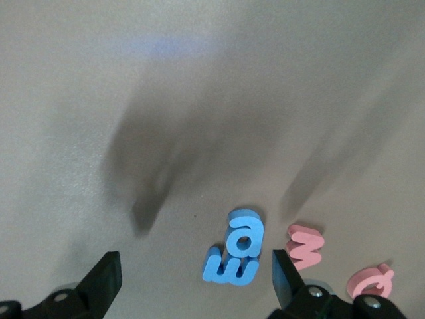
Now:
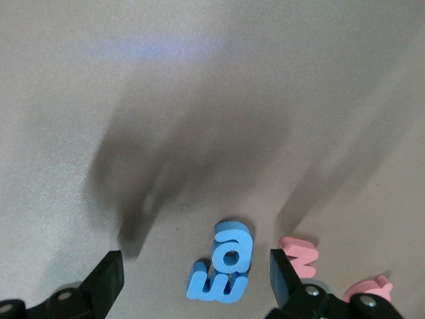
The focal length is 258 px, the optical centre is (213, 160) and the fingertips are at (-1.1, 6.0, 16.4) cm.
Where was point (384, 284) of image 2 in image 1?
[386, 271]
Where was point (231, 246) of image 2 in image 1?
[244, 232]
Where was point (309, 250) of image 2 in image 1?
[316, 237]
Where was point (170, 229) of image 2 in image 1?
[188, 216]
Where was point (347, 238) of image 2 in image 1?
[351, 227]
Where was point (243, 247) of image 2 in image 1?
[255, 233]
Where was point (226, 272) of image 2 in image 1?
[238, 256]
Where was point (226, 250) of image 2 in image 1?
[239, 236]
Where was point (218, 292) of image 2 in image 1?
[231, 275]
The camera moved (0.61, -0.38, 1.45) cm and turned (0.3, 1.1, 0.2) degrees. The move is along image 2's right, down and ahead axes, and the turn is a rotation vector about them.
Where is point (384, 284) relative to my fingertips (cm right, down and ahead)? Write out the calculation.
Match in image 1: (386, 271)
Lens distortion: small, but the point shifts too little to triangulate reliably
Estimated depth ≈ 18.1 cm
Right of the camera ≈ 12.2 cm
Down from the camera ≈ 8.8 cm
Offset = (right, down, depth) − fingertips = (12.2, 8.8, 18.1) − (-1.1, 6.0, 16.4) = (13.3, 2.8, 1.7) cm
Would the fingertips close on that exact spot? no
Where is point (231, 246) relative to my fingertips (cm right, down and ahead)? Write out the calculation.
Match in image 1: (244, 232)
Lens distortion: small
Corrected for the turn = (244, 232) rotated by (-0.3, -1.1, -0.2) degrees = (239, 233)
Shift in y = 233 − 246 = -13 px
Pixels from centre = 233 − 160 = 73 px
Depth = (focal length × move down − pixels from centre × move ahead) ÷ shift = (258 × (-0.38) − 73 × 1.45) ÷ (-13) = (-98.04 − 105.85) ÷ (-13) = -203.89 ÷ (-13) = 15.7 cm
Right of the camera = (x − centre x) × depth ÷ focal length = (231 − 213) × 15.7 ÷ 258 = 1.1 cm
Down from the camera = (y − centre y) × depth ÷ focal length = (246 − 160) × 15.7 ÷ 258 = 5.2 cm
Offset = (right, down, depth) − fingertips = (1.1, 5.2, 15.7) − (-1.1, 6.0, 16.4) = (2.2, -0.8, -0.7) cm
Would the fingertips close on that exact spot? maybe
